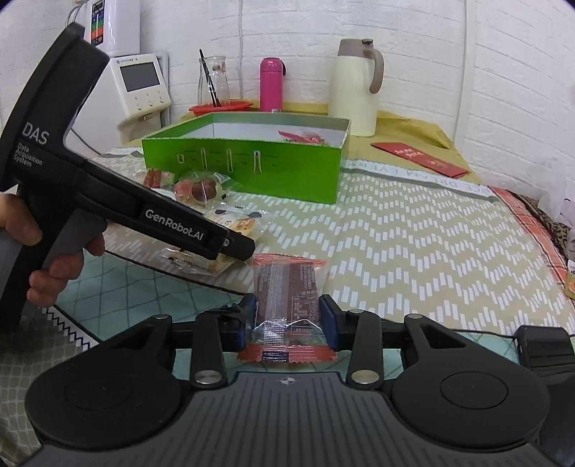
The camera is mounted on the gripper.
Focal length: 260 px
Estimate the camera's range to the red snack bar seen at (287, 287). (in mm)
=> around 148 millimeters
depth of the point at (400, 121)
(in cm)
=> around 65.7 centimeters
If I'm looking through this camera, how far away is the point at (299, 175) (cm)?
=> around 29.5 centimeters
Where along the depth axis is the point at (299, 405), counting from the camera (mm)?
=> around 48 millimeters
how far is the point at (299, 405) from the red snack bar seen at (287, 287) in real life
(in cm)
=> around 10.0 centimeters
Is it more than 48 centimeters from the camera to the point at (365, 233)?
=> no
